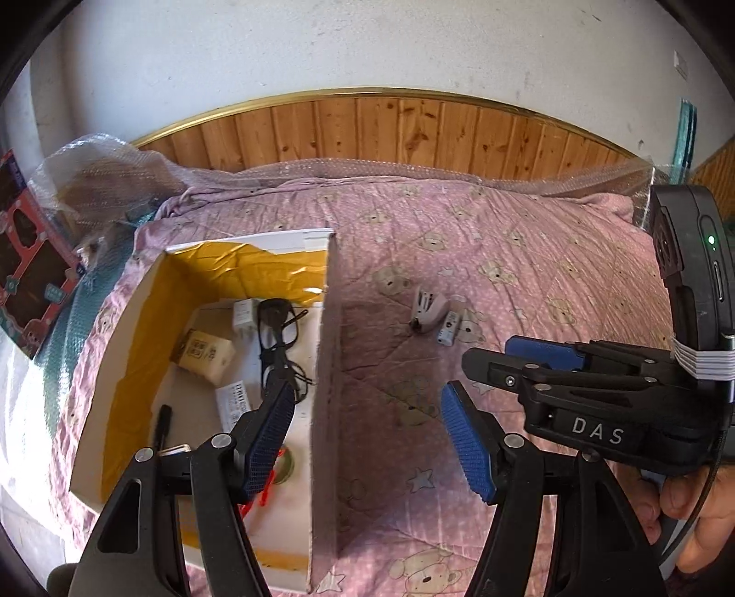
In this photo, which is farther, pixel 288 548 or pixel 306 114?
pixel 306 114

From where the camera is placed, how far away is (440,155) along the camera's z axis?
585 mm

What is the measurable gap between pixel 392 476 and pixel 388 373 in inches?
4.59

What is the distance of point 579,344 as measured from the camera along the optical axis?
0.496ft

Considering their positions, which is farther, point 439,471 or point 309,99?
point 309,99

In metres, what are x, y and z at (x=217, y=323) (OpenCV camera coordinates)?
(-0.206, 0.017, 0.351)

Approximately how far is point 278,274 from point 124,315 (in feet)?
0.639

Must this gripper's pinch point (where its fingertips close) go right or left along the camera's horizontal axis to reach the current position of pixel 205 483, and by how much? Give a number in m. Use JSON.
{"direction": "left", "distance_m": 0.042}

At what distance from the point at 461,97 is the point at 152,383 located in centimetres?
75.8

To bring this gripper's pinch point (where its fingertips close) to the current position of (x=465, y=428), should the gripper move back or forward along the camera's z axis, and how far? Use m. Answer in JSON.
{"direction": "back", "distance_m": 0.041}

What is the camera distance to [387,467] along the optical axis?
0.801 feet

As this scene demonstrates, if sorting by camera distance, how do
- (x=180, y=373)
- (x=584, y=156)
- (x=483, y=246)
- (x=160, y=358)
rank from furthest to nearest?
(x=584, y=156), (x=483, y=246), (x=180, y=373), (x=160, y=358)

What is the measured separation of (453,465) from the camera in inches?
9.49

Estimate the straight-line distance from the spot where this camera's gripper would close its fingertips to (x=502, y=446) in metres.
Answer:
0.071

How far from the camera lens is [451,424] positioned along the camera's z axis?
10.5 centimetres

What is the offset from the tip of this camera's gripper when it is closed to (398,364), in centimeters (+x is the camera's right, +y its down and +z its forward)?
(3.6, 2.7, 18.8)

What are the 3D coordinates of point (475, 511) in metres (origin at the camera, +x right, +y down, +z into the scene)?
(0.104, 0.193, 0.207)

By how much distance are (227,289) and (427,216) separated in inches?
15.34

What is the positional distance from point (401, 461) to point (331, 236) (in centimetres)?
23.6

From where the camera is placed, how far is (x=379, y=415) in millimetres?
280

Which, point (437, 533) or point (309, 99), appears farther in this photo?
point (309, 99)

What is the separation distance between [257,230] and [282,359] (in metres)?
0.321

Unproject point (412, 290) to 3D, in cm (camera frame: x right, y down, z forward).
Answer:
(6.4, -2.9, 39.6)

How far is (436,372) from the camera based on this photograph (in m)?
0.311

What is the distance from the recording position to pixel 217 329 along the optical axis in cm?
34.5

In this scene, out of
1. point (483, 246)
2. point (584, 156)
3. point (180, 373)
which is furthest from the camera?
point (584, 156)

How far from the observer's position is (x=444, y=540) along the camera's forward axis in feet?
0.625
